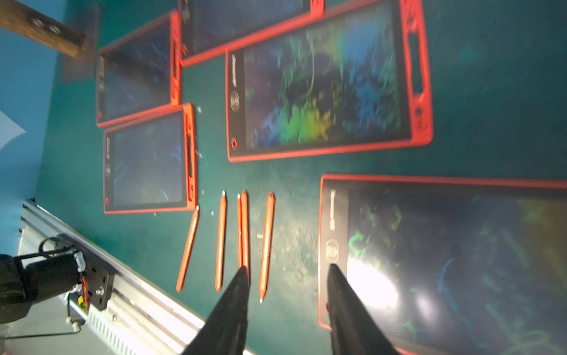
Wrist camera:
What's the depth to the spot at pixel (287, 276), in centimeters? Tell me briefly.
The spot at pixel (287, 276) is at a depth of 22.4 cm.
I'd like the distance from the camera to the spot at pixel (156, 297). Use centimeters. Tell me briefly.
The estimated depth of the spot at pixel (156, 297) from the camera is 30.5 cm.
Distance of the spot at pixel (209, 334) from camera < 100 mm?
yes
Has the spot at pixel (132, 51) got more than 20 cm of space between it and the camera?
yes
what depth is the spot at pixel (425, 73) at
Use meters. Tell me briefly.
From the viewpoint of this photo, the spot at pixel (425, 73) is 0.180 m away.
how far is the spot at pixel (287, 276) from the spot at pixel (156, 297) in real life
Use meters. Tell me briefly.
Between the spot at pixel (156, 297) and the spot at pixel (287, 276), the distance is 0.227 m.
